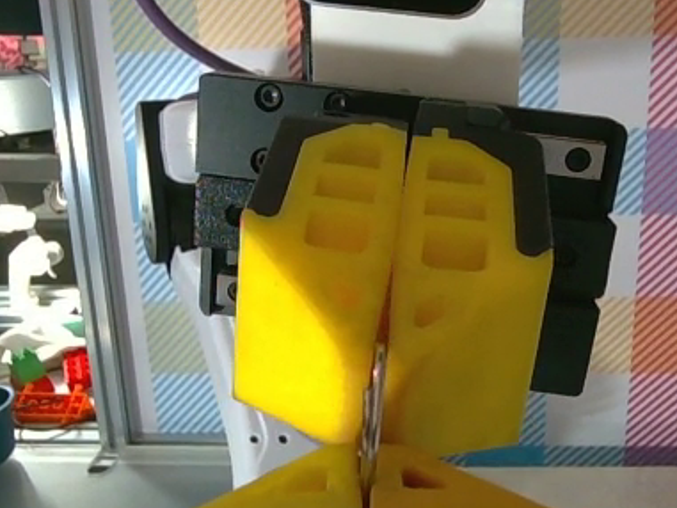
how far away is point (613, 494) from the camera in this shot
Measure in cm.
around 66.9 cm
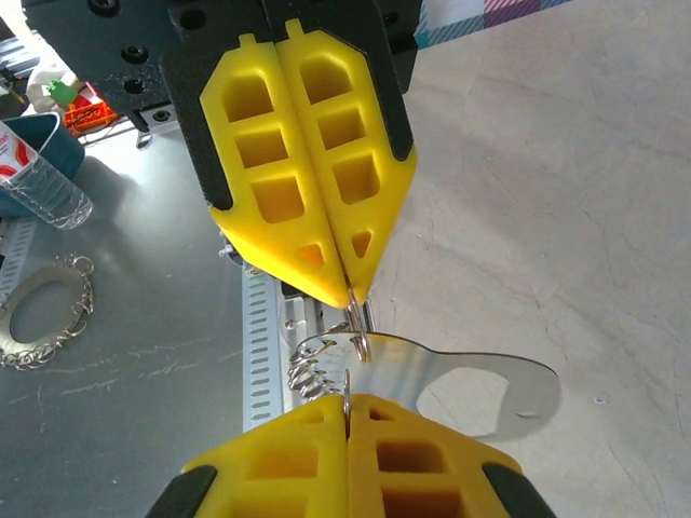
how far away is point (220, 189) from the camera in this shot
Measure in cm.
around 9.4 cm
